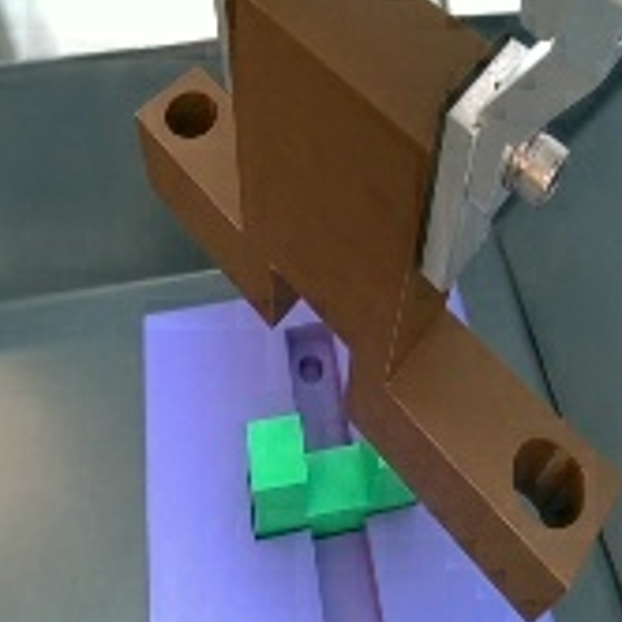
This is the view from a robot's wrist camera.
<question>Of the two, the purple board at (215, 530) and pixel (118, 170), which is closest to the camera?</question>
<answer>The purple board at (215, 530).</answer>
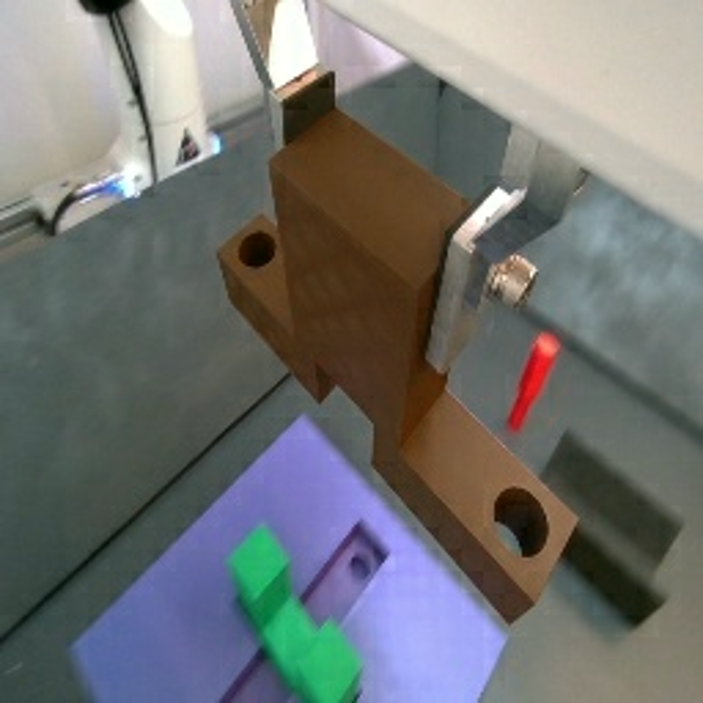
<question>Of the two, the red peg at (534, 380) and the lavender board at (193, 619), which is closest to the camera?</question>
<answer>The lavender board.</answer>
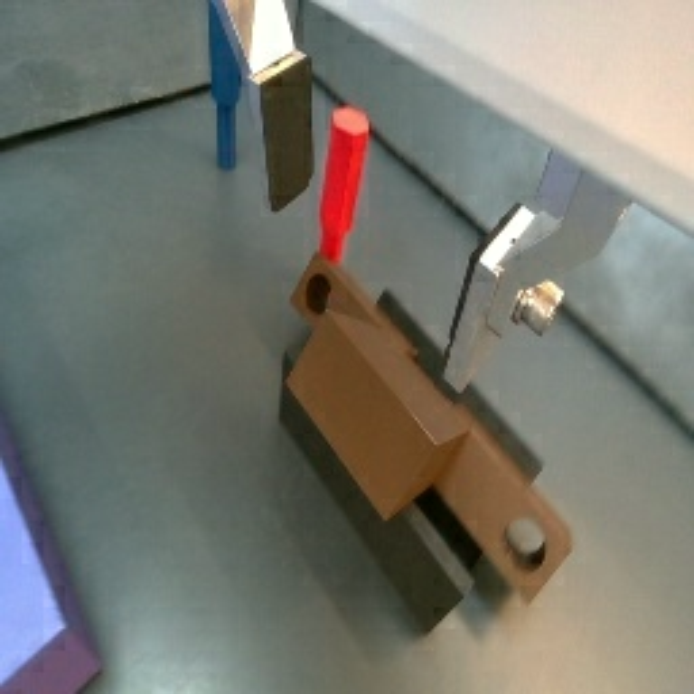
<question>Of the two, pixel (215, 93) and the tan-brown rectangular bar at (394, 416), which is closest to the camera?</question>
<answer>The tan-brown rectangular bar at (394, 416).</answer>
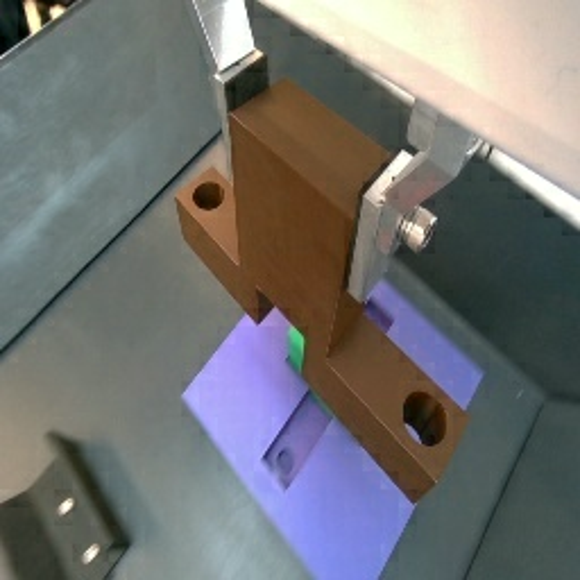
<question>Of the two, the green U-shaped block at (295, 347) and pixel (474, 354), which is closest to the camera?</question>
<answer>The green U-shaped block at (295, 347).</answer>
